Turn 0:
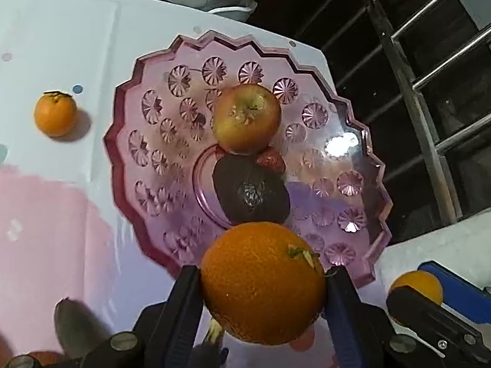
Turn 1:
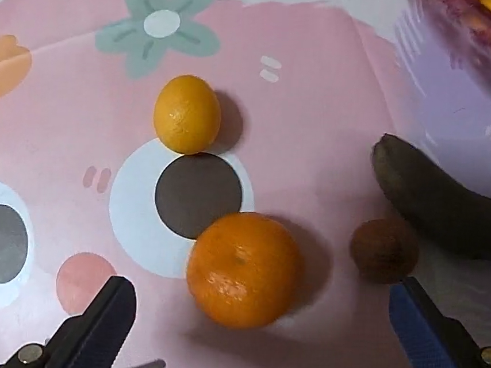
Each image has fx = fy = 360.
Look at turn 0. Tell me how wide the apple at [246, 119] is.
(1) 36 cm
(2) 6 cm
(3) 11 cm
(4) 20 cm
(2) 6 cm
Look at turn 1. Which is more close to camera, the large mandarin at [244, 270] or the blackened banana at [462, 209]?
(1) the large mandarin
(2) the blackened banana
(1) the large mandarin
